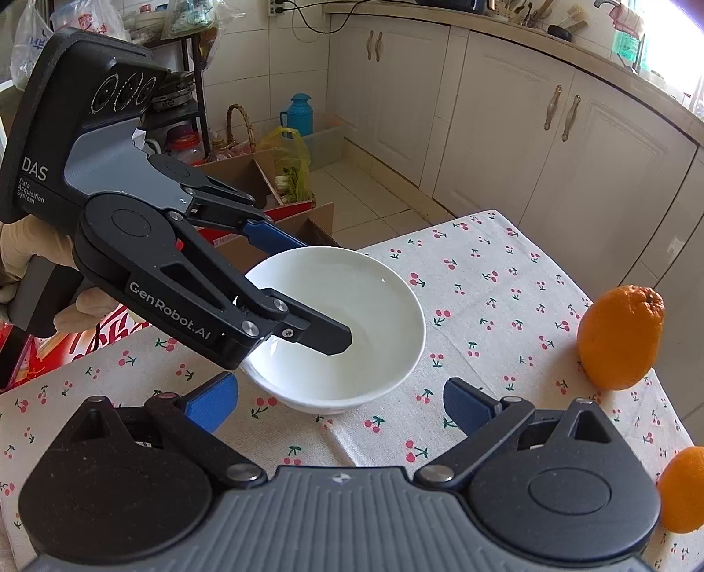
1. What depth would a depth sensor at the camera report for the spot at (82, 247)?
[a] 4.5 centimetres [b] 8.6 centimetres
b
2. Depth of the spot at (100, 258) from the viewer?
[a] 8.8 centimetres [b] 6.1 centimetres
a
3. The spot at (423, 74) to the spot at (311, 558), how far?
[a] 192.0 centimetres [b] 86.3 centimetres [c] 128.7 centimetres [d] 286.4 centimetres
c
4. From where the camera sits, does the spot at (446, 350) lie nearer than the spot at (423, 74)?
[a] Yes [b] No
a
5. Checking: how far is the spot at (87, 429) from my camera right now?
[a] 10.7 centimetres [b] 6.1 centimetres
b
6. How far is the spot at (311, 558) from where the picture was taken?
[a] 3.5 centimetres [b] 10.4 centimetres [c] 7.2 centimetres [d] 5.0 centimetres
a
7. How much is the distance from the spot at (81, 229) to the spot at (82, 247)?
0.6 centimetres
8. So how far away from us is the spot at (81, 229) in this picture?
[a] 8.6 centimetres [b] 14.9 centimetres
a
